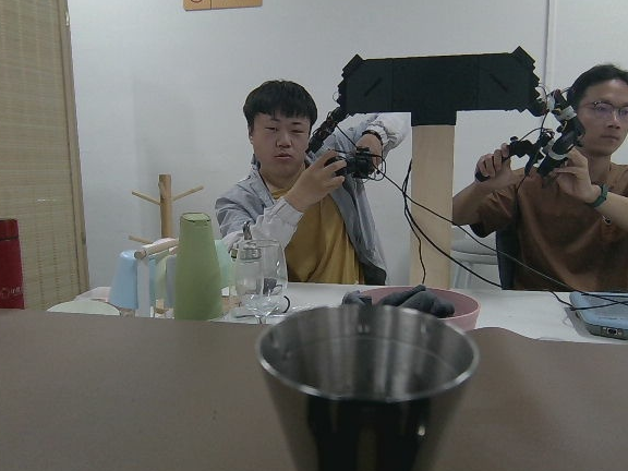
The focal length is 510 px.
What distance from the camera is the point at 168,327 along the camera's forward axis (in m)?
0.627

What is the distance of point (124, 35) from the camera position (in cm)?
261.8

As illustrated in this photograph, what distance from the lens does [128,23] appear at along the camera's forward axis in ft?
8.562

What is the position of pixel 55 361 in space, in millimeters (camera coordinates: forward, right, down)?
(518, -266, 129)

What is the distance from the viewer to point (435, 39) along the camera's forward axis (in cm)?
239.7

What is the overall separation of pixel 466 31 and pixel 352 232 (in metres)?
1.496

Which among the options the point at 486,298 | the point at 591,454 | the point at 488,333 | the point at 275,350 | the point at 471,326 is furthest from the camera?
the point at 486,298

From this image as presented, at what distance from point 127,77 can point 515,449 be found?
2721 mm

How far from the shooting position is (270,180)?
1372 millimetres

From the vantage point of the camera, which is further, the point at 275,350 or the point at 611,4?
the point at 611,4

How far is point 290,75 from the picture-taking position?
2.521 meters

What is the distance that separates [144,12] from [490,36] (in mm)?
1705

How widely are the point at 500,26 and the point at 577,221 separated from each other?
4.095ft

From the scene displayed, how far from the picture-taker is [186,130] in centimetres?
262.8

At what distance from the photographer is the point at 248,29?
252.8 cm

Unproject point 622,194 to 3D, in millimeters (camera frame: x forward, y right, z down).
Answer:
(1512, 921, -122)

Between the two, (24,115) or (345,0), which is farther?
(345,0)

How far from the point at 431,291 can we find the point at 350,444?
2.253ft

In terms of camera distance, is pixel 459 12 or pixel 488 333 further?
pixel 459 12

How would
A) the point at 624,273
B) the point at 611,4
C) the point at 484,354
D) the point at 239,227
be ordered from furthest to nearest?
the point at 611,4, the point at 624,273, the point at 239,227, the point at 484,354

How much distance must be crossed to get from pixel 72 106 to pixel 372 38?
54.35 inches

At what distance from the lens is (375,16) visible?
242.7 cm

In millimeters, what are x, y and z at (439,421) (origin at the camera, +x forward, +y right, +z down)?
(198, 50, 73)
